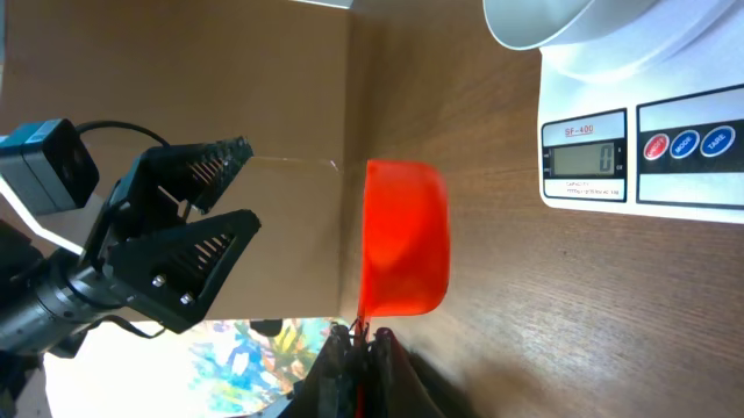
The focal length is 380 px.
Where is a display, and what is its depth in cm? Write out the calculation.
Location: (585, 160)
Edges: (582, 145), (582, 174)
Span in pixels = 174 - 145 = 29 px
True span: about 1.9 cm
Depth = focal length * true span / span in pixels = 380 * 1.9 / 29 = 24.9 cm
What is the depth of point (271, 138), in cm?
95.9
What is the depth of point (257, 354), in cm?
245.1
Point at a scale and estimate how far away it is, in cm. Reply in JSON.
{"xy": [642, 117], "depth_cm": 21.2}
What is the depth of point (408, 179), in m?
0.115
